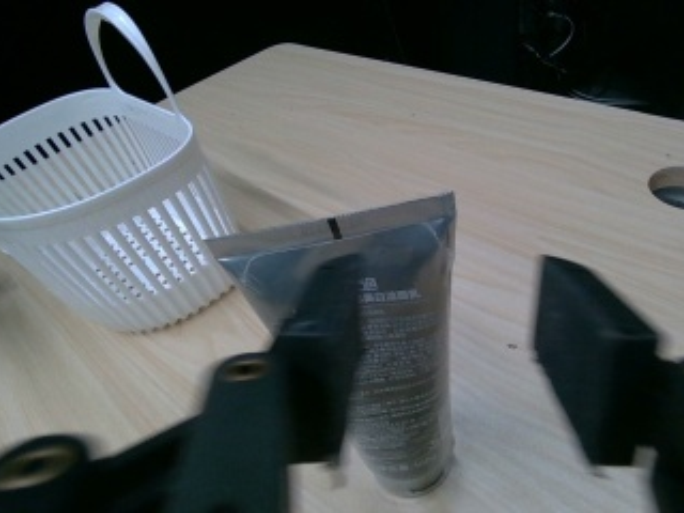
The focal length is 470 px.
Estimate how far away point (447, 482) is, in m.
0.20
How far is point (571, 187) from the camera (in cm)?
33.2
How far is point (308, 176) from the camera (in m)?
0.39
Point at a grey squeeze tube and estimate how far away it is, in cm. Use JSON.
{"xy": [398, 234], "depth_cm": 10.1}
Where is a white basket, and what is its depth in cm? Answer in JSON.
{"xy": [99, 246], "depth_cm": 23.7}
